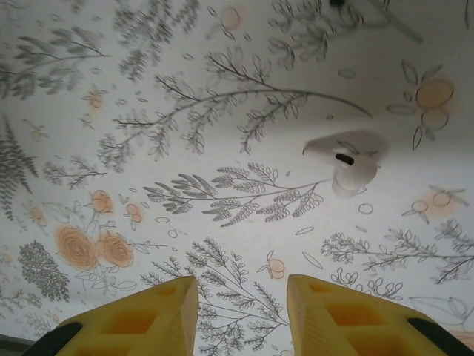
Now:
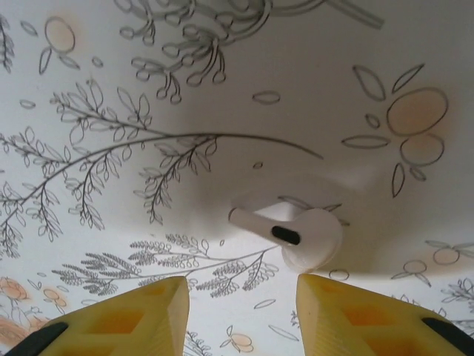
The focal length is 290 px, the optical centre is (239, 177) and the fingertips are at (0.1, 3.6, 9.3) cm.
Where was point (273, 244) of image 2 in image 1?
[325, 179]
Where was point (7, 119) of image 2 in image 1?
[168, 65]
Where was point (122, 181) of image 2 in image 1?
[232, 118]
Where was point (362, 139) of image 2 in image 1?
[399, 107]
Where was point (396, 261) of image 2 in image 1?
[407, 200]
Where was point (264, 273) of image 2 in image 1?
[312, 202]
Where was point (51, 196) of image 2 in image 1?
[173, 124]
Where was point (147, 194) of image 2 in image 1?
[246, 130]
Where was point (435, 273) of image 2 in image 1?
[433, 212]
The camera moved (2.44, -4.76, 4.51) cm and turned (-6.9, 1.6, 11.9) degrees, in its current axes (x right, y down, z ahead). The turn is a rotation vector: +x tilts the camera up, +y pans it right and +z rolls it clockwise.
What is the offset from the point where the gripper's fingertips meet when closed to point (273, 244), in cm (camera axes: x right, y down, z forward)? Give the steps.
Match in image 1: (325, 179)
Lens distortion: small
Without the rotation = (325, 179) rotated by (6.9, -1.6, -11.9) degrees = (312, 127)
Parallax in y = 127 − 244 = -117 px
Pixels from centre = 127 − 177 = -50 px
Depth = (focal length × move down − pixels from centre × move ahead) ÷ parallax = (290 × (-4.76) − (-50) × 4.51) ÷ (-117) = (-1380.4 − (-225.5)) ÷ (-117) = -1154.9 ÷ (-117) = 9.9 cm
Right of the camera = (x − centre x) × depth ÷ focal length = (273 − 239) × 9.9 ÷ 290 = 1.2 cm
Down from the camera = (y − centre y) × depth ÷ focal length = (244 − 177) × 9.9 ÷ 290 = 2.3 cm
Offset = (right, down, depth) − fingertips = (1.2, 2.3, 9.9) − (0.1, 3.6, 9.3) = (1.1, -1.3, 0.6) cm
Between the fingers? maybe
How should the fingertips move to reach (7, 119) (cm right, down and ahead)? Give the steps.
Match in image 1: (168, 65)
Lens distortion: small
Without the rotation = (168, 65) rotated by (6.9, -1.6, -11.9) degrees = (129, 41)
Parallax in x = 129 − 7 = 122 px
Pixels from centre = 129 − 239 = -110 px
Depth = (focal length × move right − pixels from centre × move ahead) ÷ parallax = (290 × 2.44 − (-110) × 4.51) ÷ 122 = (707.6 − (-496.1)) ÷ 122 = 1203.7 ÷ 122 = 9.9 cm
Right of the camera = (x − centre x) × depth ÷ focal length = (7 − 239) × 9.9 ÷ 290 = -7.9 cm
Down from the camera = (y − centre y) × depth ÷ focal length = (119 − 177) × 9.9 ÷ 290 = -2.0 cm
Offset = (right, down, depth) − fingertips = (-7.9, -2.0, 9.9) − (0.1, 3.6, 9.3) = (-8.0, -5.6, 0.6) cm
Between the fingers? no
